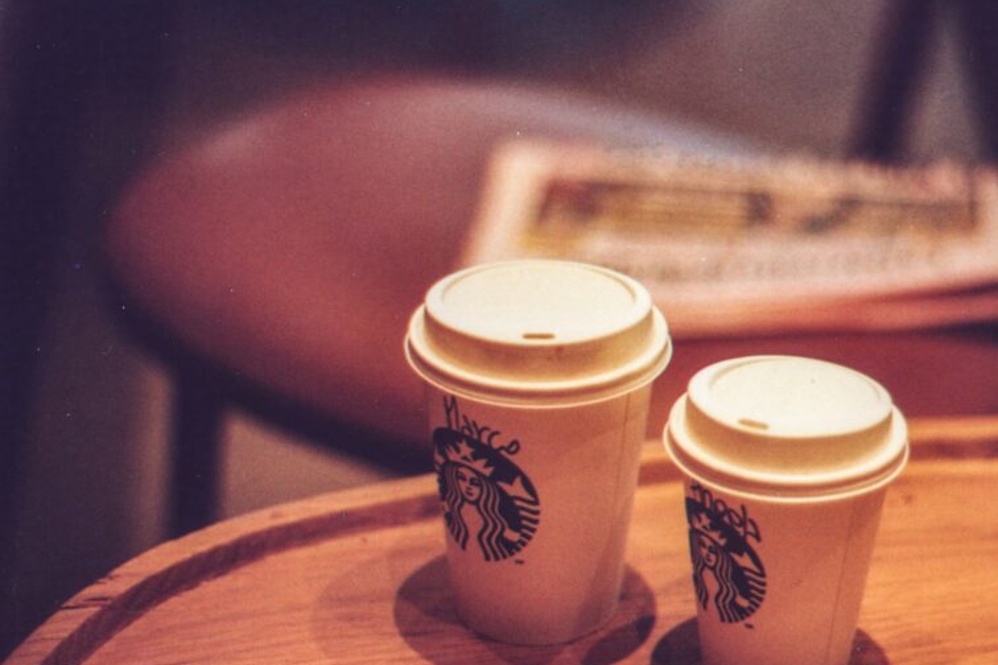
| nearer to lens (the beige plastic lid @ [537, 333] / the folded newspaper @ [772, 238]) | the beige plastic lid |
| length (the white paper cup @ [536, 438]) | 128 mm |
| the beige plastic lid @ [537, 333] tip-to-tip length | 84 mm |
| closer to viewer the chair seat @ [399, 218] vs the mermaid logo on cup @ [483, 487] | the mermaid logo on cup |
